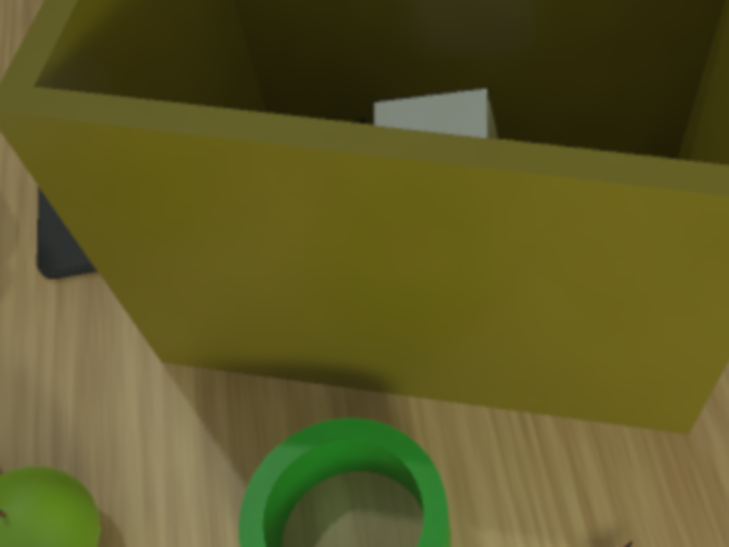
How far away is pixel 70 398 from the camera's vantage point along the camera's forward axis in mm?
545

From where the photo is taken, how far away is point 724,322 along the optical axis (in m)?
0.38

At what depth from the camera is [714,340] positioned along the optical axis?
39.7 centimetres

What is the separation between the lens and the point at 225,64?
1.811 ft
